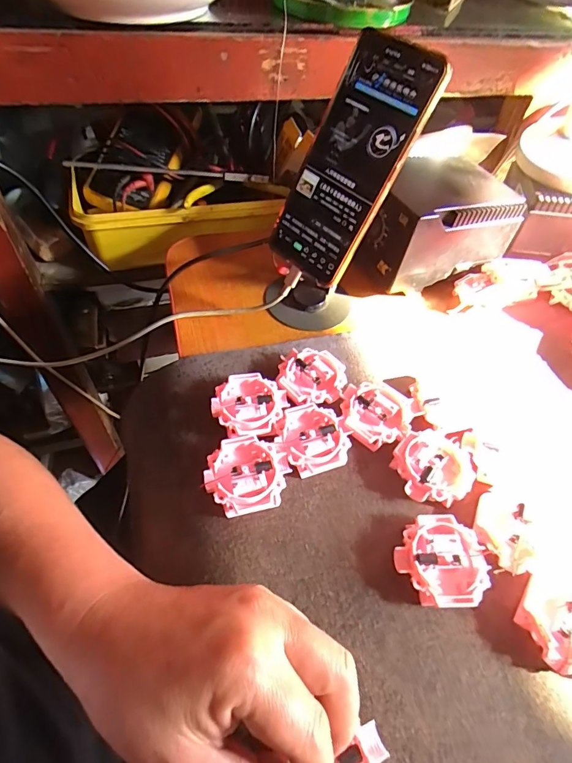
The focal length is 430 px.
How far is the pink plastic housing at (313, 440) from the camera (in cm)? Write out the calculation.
Opposite edges: (275, 441), (350, 442)
True span across the view ≈ 5.5 cm
Span in the image = √((350 - 275)² + (442 - 441)²) = 75 px
Depth = focal length · true span / span in the image = 430 · 5.5 / 75 = 31.5 cm
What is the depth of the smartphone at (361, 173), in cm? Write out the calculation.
Opposite edges: (412, 43), (304, 274)
True span across the view ≈ 19.5 cm
Span in the image = √((412 - 304)² + (274 - 43)²) = 255 px
Depth = focal length · true span / span in the image = 430 · 19.5 / 255 = 32.9 cm
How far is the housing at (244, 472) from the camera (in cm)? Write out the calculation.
Opposite edges: (203, 477), (285, 477)
True span across the view ≈ 5.5 cm
Span in the image = 285 - 203 = 82 px
Depth = focal length · true span / span in the image = 430 · 5.5 / 82 = 28.8 cm
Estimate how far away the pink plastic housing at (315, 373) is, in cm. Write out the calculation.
Opposite edges: (275, 378), (347, 378)
True span across the view ≈ 5.7 cm
Span in the image = 347 - 275 = 72 px
Depth = focal length · true span / span in the image = 430 · 5.7 / 72 = 34.0 cm
